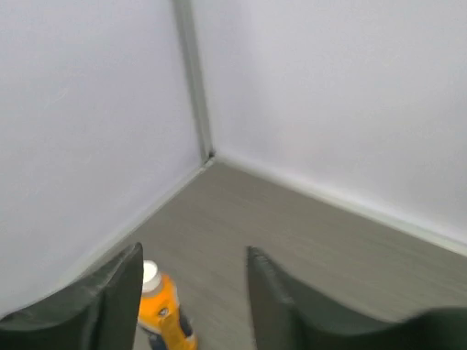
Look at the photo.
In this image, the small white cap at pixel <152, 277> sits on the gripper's left.
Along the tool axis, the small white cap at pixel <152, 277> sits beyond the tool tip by 11.9 centimeters.
